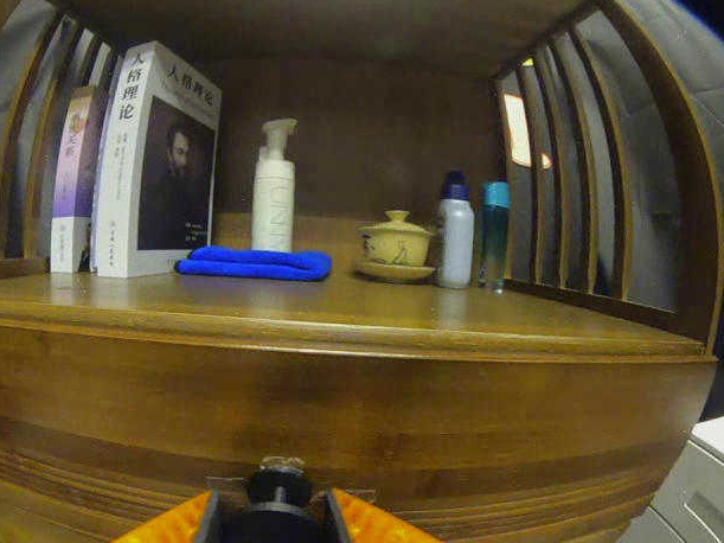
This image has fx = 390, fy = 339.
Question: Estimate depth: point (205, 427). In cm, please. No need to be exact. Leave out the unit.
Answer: 13

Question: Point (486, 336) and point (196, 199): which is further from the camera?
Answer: point (196, 199)

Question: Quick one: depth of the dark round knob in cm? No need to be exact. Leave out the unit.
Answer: 10

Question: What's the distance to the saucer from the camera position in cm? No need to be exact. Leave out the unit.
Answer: 39

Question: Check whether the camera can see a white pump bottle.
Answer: yes

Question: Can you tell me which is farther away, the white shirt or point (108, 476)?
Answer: no white shirt in this image

